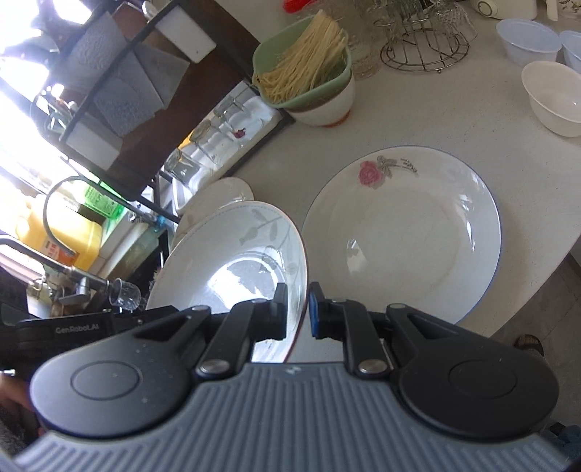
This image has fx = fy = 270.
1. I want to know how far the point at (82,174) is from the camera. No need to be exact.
16 inches
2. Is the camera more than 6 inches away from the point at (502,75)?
Yep
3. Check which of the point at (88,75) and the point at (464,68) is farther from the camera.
The point at (464,68)
